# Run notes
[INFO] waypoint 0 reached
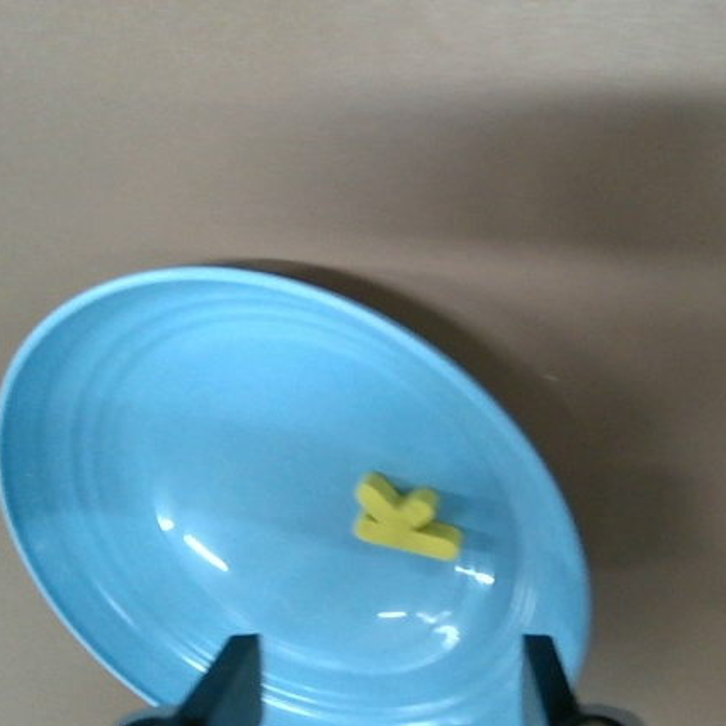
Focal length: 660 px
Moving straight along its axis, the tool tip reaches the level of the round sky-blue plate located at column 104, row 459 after 6.3 cm.
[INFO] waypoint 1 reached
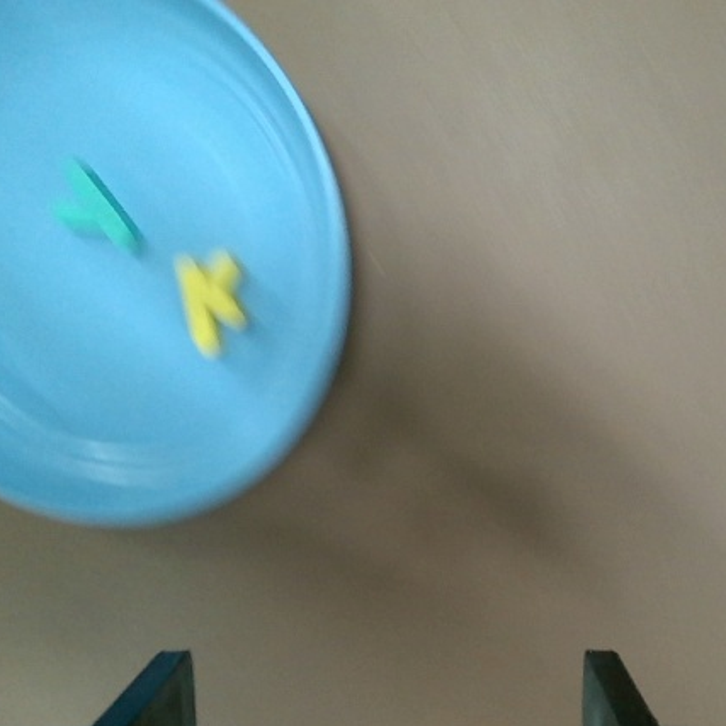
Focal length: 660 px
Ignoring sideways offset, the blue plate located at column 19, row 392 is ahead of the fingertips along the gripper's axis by 10.1 cm.
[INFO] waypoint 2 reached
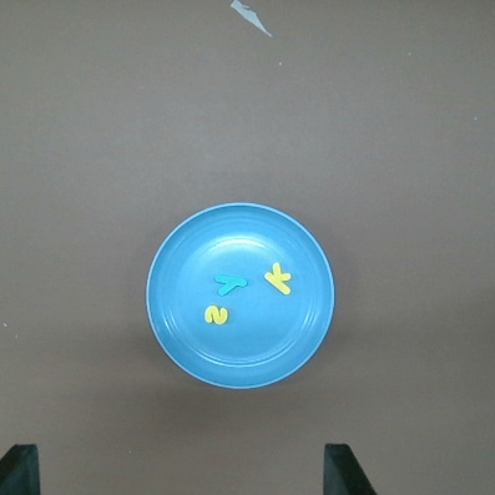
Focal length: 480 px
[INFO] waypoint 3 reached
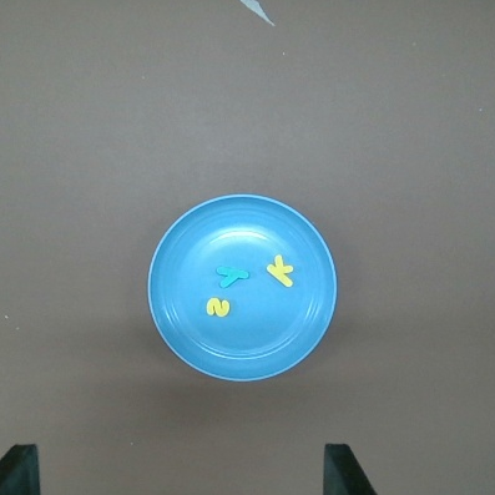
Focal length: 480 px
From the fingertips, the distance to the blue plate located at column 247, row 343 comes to 36.7 cm.
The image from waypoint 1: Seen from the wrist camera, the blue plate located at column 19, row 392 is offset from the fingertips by 15.4 cm left.
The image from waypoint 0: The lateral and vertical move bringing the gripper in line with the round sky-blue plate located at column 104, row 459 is 10.2 cm left and 4.2 cm up.
